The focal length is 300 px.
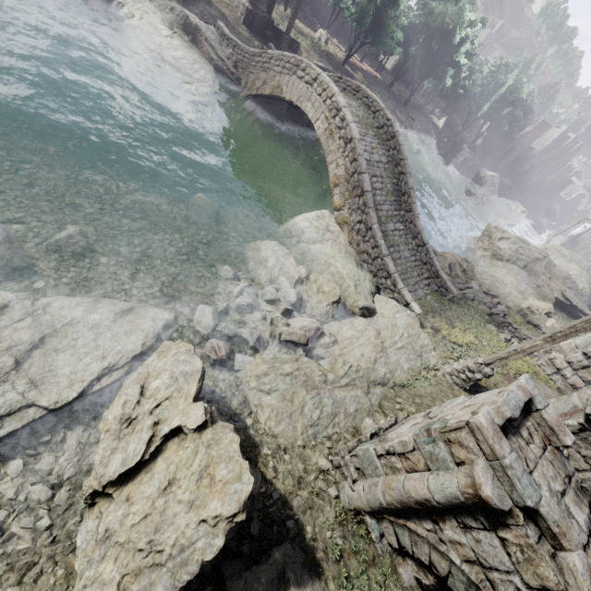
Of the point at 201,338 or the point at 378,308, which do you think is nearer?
the point at 201,338

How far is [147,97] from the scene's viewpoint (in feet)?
46.5

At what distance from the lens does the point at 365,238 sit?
41.9ft

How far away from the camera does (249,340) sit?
807 centimetres

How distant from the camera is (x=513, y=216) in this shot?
172 ft

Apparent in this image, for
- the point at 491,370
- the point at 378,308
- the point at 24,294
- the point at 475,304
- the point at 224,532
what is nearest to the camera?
the point at 224,532

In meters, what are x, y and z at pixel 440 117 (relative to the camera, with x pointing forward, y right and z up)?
(49.25, 24.24, 29.63)

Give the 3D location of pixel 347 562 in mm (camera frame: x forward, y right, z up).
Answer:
(5141, 908, -4651)

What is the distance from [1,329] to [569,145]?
321 ft

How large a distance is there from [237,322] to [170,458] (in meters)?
4.70

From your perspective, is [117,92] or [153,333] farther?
[117,92]

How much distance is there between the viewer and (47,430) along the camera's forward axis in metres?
5.12

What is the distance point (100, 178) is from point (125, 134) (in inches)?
129

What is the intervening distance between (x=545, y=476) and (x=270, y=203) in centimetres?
1316

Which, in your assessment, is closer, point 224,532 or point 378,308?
point 224,532

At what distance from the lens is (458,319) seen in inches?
525

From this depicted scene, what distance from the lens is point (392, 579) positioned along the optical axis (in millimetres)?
5090

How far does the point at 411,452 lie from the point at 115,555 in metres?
4.25

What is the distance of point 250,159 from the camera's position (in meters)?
15.9

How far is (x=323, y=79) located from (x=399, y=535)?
1552 cm

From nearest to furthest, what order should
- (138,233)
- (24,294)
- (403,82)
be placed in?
(24,294)
(138,233)
(403,82)

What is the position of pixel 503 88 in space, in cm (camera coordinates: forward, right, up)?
(4669, 3290, 3275)

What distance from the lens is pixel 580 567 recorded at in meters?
3.35
